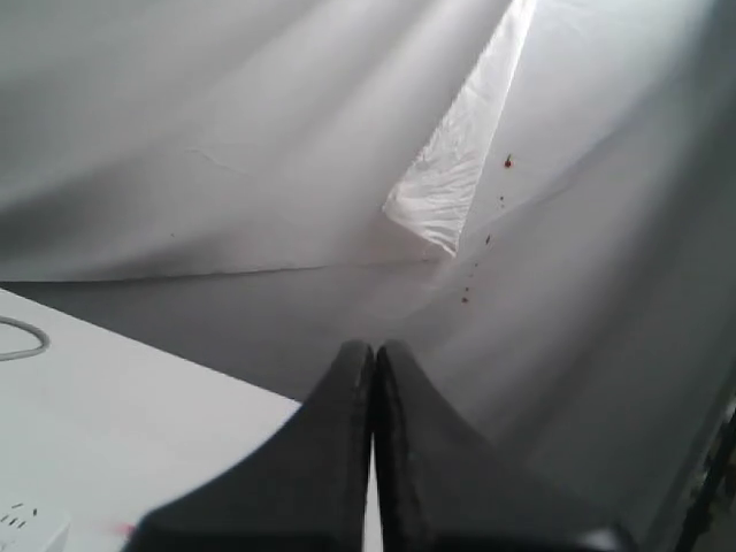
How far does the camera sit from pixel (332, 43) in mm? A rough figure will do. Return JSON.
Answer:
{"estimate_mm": 888}
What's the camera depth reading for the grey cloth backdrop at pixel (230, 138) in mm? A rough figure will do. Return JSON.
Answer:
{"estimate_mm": 947}
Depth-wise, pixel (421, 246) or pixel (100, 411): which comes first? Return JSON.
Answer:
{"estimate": "pixel (100, 411)"}
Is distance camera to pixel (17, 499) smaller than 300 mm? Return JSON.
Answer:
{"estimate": false}
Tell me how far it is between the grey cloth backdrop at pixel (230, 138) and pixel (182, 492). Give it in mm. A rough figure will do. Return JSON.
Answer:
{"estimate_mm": 595}
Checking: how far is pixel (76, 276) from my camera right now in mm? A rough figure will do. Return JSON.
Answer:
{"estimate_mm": 1028}
